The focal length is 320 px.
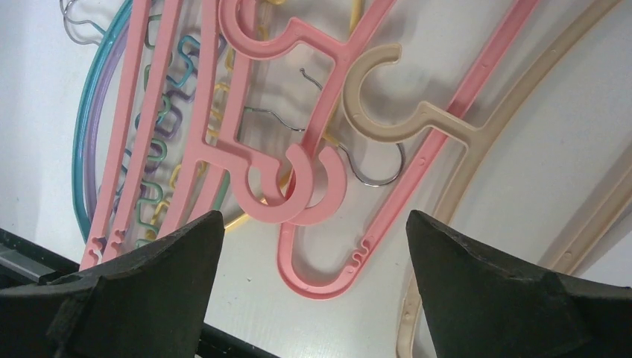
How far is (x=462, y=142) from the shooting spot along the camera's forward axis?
267 mm

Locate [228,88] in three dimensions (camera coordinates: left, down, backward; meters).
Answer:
(0.084, -0.085, -0.300)

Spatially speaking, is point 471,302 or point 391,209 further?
point 391,209

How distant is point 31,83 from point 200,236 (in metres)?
0.455

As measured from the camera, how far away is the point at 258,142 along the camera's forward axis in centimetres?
32.3

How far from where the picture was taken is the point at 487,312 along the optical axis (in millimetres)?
80

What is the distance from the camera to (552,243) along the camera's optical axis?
0.256 metres

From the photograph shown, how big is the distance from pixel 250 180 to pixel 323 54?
0.139 meters

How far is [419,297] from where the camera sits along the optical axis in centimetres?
28.8

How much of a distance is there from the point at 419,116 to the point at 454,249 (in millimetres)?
194

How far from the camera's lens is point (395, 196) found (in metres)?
0.284

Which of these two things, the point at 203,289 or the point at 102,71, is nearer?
the point at 203,289

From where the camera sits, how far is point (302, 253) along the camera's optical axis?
31.9cm

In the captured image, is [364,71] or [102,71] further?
[102,71]

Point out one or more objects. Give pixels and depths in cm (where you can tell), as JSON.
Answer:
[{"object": "pink hooks", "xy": [291, 186], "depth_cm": 28.3}, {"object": "beige hanger", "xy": [387, 124]}]

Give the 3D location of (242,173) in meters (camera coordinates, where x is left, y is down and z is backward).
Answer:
(0.068, -0.005, -0.288)

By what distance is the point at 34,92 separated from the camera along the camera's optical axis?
16.01 inches

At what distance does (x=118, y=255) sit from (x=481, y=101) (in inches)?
15.81
